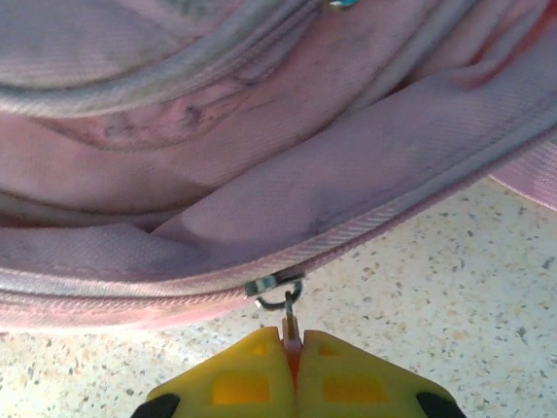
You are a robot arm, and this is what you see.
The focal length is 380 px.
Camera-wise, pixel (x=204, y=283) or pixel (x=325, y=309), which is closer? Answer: Pixel (x=204, y=283).
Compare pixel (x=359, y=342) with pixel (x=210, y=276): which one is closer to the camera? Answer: Pixel (x=210, y=276).
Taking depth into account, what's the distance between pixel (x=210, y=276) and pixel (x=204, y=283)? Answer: Around 0.3 centimeters.
